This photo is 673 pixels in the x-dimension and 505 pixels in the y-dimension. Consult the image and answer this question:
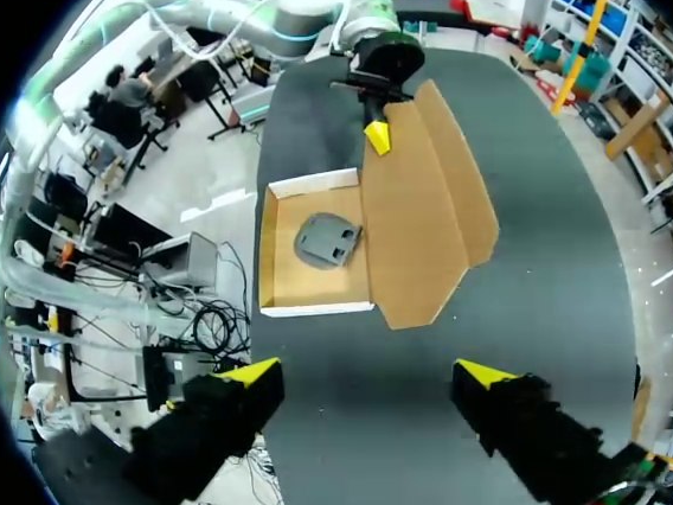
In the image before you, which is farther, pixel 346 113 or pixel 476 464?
pixel 346 113

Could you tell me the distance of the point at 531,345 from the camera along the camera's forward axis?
0.254 meters

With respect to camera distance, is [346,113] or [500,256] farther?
[346,113]

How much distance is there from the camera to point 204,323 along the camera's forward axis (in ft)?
3.485

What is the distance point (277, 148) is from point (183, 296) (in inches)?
38.46

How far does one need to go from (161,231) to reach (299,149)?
1.421 metres

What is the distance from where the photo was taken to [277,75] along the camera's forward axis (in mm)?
1371

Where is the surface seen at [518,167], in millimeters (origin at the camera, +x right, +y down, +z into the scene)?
(328, -165, 349)

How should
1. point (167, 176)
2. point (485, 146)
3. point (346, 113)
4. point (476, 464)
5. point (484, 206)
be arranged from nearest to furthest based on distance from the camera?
point (484, 206), point (476, 464), point (485, 146), point (346, 113), point (167, 176)

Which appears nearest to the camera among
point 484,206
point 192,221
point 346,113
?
point 484,206

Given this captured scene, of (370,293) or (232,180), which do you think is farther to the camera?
(232,180)

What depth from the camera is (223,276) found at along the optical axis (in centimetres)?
115.1

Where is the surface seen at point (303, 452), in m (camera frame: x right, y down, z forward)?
(-0.056, 0.282, 0.269)

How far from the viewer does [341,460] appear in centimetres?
25.6

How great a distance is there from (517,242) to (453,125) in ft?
0.805

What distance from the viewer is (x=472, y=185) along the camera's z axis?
15.8 cm

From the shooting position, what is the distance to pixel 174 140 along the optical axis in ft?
6.568

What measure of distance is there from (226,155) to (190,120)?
116.0 cm

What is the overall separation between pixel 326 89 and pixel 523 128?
1.514 feet

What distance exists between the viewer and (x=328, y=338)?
32.0cm

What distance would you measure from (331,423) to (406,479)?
14.2cm

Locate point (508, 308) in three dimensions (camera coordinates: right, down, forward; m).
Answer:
(0.240, 0.077, 0.280)

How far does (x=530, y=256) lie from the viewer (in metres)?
0.296
